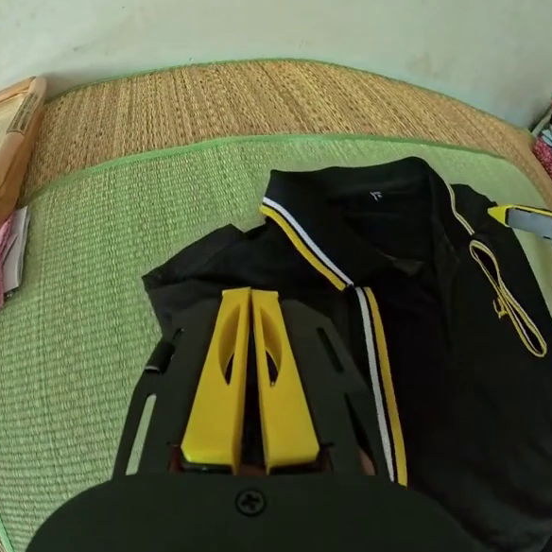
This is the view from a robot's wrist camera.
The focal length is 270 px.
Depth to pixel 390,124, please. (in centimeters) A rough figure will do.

Depth: 63 centimeters.

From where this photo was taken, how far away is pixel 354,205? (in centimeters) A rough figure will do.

Approximately 42 centimeters.

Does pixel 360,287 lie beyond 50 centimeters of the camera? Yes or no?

no

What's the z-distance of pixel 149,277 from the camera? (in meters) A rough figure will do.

0.32 meters from the camera.

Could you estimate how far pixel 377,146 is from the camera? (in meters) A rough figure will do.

The depth is 0.56 meters.

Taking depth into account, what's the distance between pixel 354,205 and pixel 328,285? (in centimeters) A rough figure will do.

~17 centimeters

